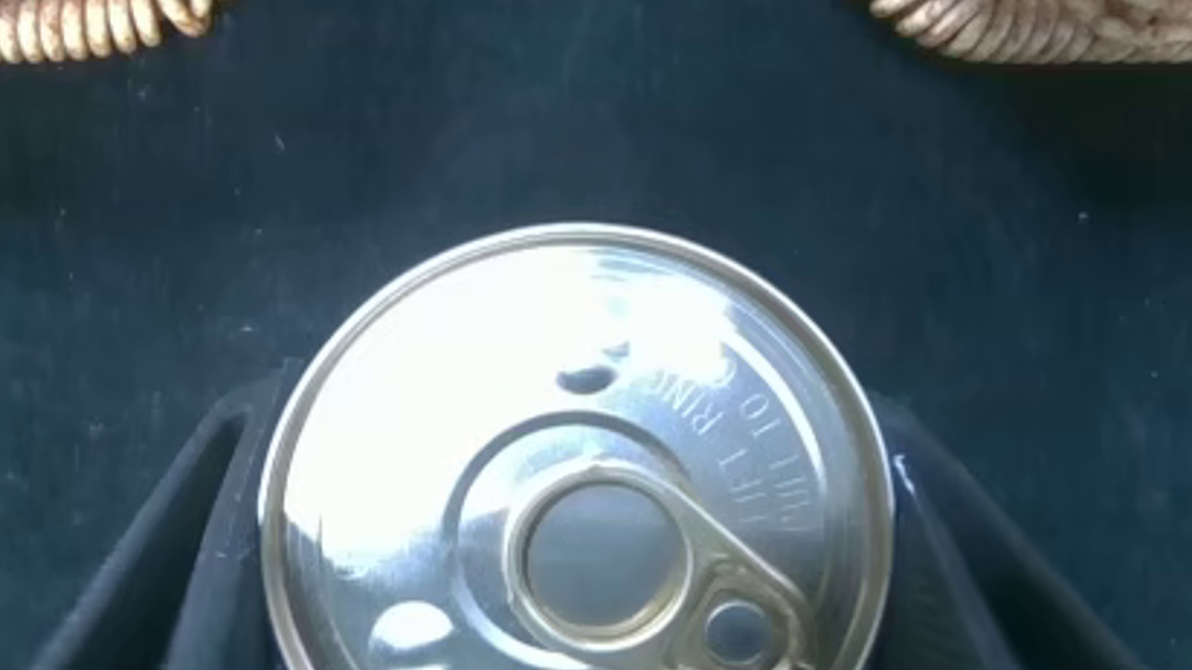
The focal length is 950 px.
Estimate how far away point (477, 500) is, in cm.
10.2
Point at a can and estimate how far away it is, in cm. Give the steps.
Location: (578, 538)
Edge pixels: (262, 538), (891, 538)
Span in the image = 891 - 262 = 629 px
Physical span: about 6.9 cm
Depth = focal length * physical span / span in the image = 950 * 6.9 / 629 = 10.4 cm
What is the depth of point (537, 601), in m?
0.101
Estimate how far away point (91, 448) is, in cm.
13.1
